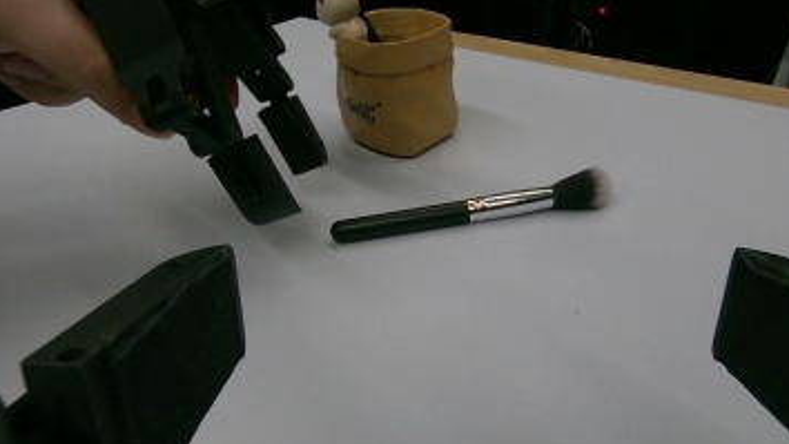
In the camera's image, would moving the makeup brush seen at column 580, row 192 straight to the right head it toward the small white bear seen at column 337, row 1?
no
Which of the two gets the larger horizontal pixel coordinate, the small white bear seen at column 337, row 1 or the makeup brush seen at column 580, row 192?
the makeup brush
